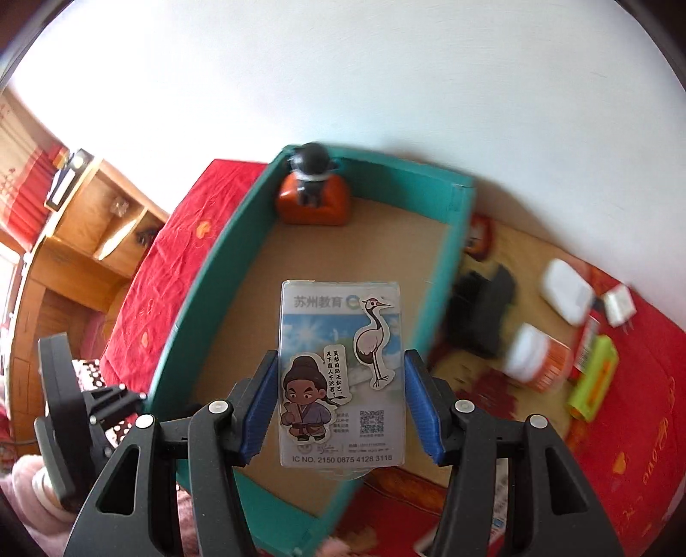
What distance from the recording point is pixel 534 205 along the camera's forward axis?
0.179 meters

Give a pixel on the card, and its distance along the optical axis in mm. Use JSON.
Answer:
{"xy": [340, 372], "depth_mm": 111}

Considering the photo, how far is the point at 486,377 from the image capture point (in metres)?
0.191

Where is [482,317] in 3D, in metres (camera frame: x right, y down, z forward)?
(0.105, 0.023, 0.181)

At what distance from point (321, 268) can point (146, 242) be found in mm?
1591

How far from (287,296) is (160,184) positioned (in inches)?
32.34

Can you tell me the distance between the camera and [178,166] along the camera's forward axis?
1.499 ft

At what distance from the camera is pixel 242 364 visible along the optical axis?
24.1 cm

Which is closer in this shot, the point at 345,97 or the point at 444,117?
the point at 444,117

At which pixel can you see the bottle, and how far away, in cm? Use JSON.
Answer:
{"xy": [535, 355], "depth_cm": 15.5}

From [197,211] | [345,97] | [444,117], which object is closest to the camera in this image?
[444,117]

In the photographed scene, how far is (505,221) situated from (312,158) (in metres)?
0.191

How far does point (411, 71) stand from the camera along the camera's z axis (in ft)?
0.423

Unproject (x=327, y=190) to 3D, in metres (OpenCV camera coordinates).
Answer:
(-0.015, -0.091, 0.238)

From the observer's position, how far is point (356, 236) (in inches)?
10.15

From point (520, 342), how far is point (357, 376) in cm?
13.6

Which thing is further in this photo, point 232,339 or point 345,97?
point 232,339

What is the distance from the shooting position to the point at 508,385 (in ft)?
0.600

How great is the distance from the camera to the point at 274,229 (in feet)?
0.931
